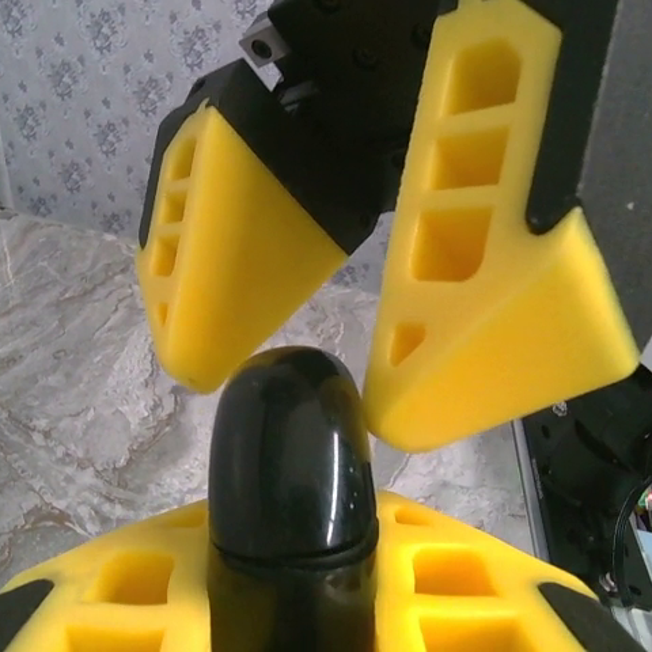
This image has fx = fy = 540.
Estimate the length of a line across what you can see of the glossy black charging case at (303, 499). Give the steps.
Physical size ≈ 2.0 cm
Opposite edges: (208, 499), (375, 499)
Size in pixels = 375 - 208 = 167 px
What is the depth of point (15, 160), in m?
0.760
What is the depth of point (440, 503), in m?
0.431
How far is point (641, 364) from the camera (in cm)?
36.1
